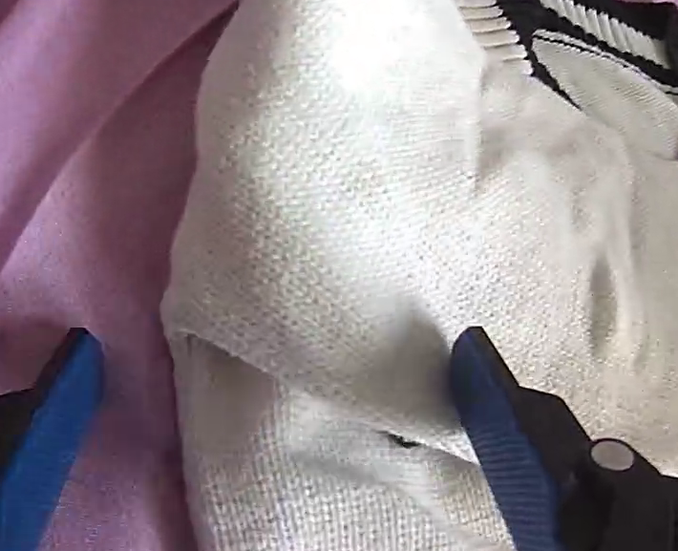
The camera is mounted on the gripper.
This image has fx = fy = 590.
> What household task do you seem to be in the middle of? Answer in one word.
Folding
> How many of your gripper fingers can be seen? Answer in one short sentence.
Two of my gripper fingers can be seen.
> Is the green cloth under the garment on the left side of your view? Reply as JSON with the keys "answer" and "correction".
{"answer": "no", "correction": "The cloth on the left is pinkish purple, not green."}
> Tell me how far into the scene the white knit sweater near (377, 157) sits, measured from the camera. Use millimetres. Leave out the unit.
125
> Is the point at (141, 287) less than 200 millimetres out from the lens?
Yes
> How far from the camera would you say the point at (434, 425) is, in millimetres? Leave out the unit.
117
